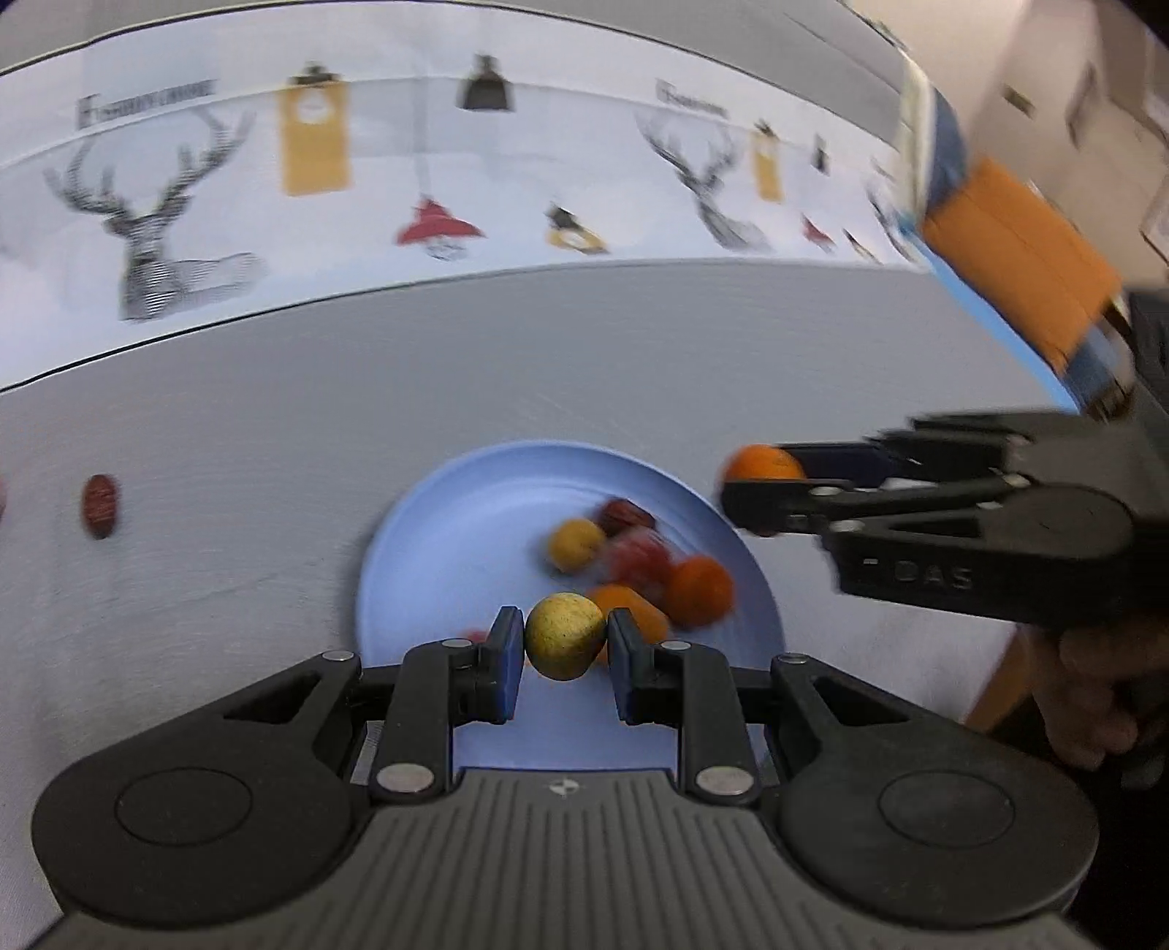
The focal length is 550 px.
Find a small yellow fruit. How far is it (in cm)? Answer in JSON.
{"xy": [566, 625], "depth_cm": 14.4}
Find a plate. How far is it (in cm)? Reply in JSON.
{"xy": [457, 552], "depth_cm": 25.2}
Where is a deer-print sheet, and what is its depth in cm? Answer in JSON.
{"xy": [188, 193], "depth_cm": 31.4}
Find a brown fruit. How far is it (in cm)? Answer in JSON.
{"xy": [103, 496], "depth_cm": 19.5}
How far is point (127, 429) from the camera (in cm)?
23.8
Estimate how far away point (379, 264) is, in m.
0.390
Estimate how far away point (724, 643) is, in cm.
25.8
